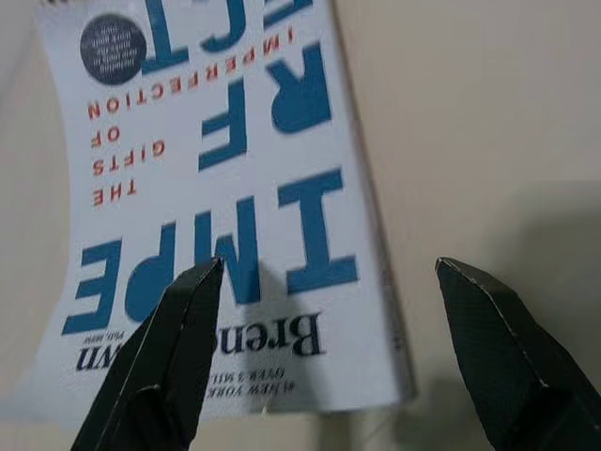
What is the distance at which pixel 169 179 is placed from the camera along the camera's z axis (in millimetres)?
162

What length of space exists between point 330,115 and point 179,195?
0.07m

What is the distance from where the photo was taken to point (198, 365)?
0.265ft

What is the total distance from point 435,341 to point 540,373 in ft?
0.13

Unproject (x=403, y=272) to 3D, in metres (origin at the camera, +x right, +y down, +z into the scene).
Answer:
(0.030, 0.015, 0.113)

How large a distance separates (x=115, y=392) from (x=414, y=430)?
7.7 centimetres

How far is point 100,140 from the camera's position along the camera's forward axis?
0.597 feet

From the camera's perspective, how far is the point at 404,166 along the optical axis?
121 mm

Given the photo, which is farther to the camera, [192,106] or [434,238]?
[192,106]

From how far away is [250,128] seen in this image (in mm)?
150

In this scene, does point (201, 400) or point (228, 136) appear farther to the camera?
point (228, 136)

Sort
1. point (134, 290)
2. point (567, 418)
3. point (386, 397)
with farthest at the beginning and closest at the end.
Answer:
point (134, 290) > point (386, 397) > point (567, 418)

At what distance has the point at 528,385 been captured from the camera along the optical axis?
0.218 ft

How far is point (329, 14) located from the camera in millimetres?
148

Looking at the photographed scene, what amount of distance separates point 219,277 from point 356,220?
4.6 cm

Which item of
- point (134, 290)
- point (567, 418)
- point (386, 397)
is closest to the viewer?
point (567, 418)

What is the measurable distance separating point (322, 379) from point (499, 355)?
2.01 inches

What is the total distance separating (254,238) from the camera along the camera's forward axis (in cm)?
13.3

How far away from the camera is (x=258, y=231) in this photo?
0.13 metres

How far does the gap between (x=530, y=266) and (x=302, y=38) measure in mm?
114

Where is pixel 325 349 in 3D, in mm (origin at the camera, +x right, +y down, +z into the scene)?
(7, 37, 111)

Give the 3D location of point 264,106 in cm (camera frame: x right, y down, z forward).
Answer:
(-1.4, -4.5, 14.9)

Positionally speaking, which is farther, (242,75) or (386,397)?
(242,75)
